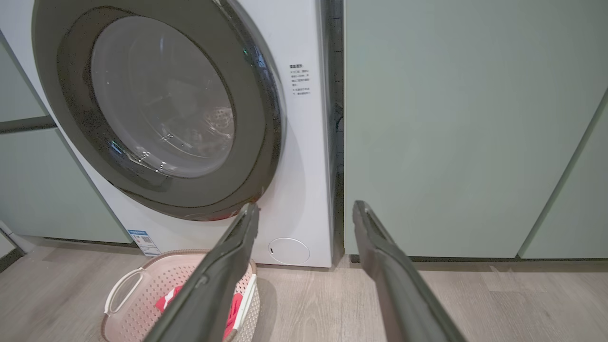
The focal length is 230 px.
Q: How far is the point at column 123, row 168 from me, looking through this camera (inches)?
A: About 20.0in
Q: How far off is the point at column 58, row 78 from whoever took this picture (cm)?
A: About 41.1cm
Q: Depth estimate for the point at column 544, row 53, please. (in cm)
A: About 31.8cm
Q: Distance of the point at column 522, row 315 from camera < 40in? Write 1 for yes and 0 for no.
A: 1
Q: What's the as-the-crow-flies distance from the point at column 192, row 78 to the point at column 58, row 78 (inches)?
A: About 10.2in
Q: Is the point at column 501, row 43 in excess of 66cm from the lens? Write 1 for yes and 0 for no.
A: 0
